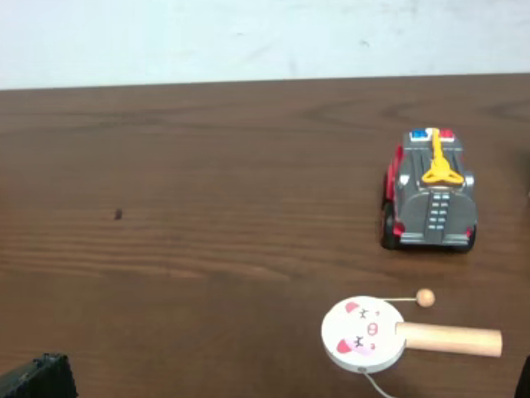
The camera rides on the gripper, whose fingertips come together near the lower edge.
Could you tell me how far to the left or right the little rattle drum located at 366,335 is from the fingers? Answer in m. 0.049 meters to the right
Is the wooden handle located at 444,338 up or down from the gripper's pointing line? down
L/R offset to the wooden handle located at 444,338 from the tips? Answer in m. 0.093 meters to the right
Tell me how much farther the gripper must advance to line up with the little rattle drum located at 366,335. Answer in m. 0.148 meters
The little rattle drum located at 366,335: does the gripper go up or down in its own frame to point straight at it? down
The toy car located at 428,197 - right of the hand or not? yes
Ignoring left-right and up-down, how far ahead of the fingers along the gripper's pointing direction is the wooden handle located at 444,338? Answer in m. 0.142 meters
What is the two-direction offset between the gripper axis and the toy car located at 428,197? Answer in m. 0.093 meters to the right and 0.052 meters down
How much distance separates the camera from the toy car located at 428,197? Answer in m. 0.304 meters
